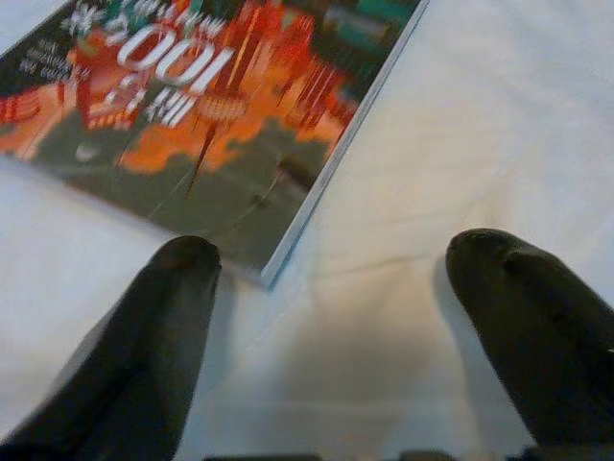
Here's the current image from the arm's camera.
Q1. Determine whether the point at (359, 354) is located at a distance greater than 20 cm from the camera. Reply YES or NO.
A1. NO

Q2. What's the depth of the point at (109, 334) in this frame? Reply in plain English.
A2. I'd say 6.2 cm.

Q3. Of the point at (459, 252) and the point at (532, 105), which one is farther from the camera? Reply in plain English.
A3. The point at (532, 105) is more distant.

